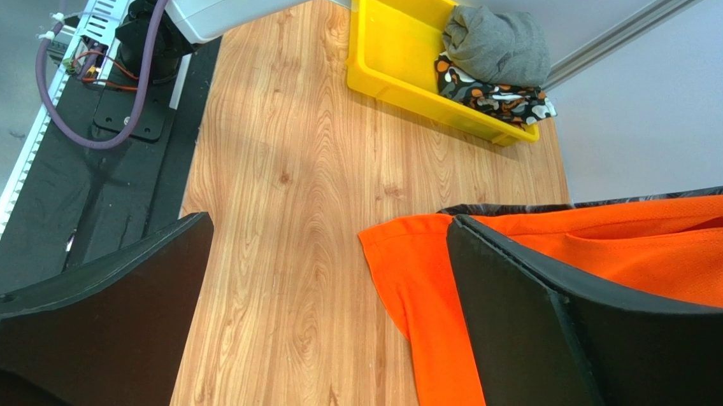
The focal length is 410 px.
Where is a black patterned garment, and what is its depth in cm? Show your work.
Pixel: (513, 104)
Edges: (437, 73), (554, 116)
Size in pixels = √((554 - 437)² + (116 - 73)²) = 125 px
True size ≈ 22.0 cm
Distance = focal length · true size / size in pixels = 410 · 22.0 / 125 = 72.2 cm
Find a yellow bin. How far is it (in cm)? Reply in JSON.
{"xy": [397, 18], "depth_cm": 75.8}
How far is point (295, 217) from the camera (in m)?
0.52
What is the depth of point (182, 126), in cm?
50.0
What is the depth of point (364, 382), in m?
0.48
